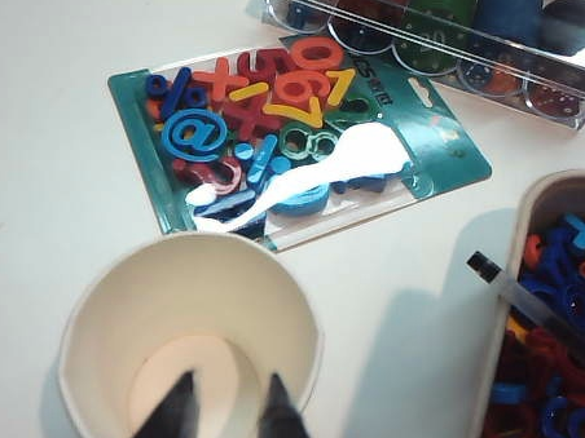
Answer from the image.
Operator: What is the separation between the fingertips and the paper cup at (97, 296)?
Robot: 0.096 metres
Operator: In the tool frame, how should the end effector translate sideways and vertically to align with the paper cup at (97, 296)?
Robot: 0.049 metres left / 0.043 metres down
